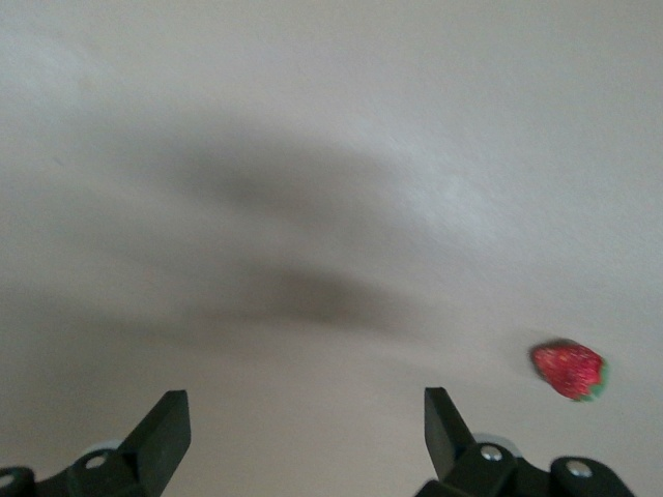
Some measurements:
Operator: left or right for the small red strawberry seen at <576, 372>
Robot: right
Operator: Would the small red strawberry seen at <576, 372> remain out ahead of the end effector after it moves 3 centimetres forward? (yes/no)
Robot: yes
